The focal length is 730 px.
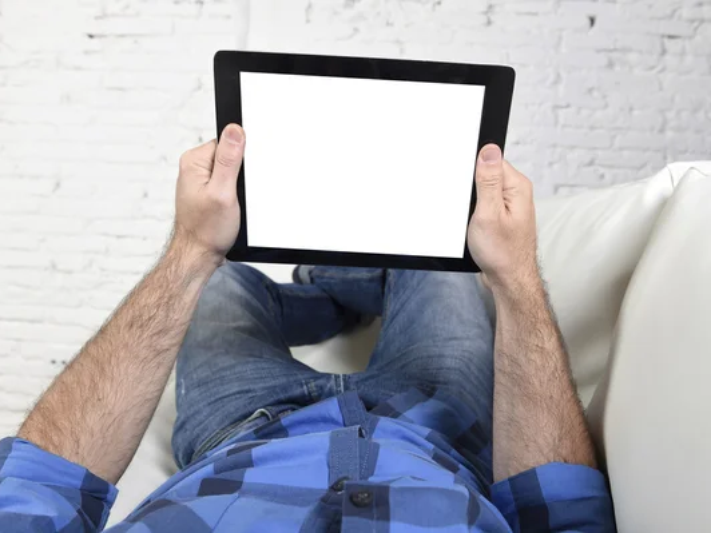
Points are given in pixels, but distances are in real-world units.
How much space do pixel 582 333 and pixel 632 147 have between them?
47.7 inches

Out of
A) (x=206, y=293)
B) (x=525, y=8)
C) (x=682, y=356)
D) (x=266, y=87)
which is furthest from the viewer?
(x=525, y=8)

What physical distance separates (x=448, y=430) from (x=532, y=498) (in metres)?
0.16

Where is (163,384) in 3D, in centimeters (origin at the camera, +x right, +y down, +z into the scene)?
(-22, 14, 86)

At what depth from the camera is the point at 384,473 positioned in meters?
0.75

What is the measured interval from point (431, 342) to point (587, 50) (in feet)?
4.01

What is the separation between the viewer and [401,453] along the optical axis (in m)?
0.75

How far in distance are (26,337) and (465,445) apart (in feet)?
5.01

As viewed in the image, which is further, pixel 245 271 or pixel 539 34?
pixel 539 34

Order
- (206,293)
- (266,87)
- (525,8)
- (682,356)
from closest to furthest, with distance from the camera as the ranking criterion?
1. (682,356)
2. (266,87)
3. (206,293)
4. (525,8)

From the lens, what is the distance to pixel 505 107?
0.77 metres

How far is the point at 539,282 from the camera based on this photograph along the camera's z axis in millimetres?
852

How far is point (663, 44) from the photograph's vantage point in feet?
6.19

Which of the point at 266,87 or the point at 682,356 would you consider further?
the point at 266,87

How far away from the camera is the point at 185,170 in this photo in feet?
2.73

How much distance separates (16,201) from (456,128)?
157cm

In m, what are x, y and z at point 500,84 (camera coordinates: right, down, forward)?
(0.15, -0.19, 0.76)

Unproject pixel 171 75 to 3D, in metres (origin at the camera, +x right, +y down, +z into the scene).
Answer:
(-0.48, -0.50, 1.93)

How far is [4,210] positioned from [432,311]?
56.5 inches

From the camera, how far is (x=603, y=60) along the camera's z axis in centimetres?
190

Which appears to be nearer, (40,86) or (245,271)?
(245,271)

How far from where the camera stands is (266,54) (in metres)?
0.76

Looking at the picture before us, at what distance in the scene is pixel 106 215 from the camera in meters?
1.99
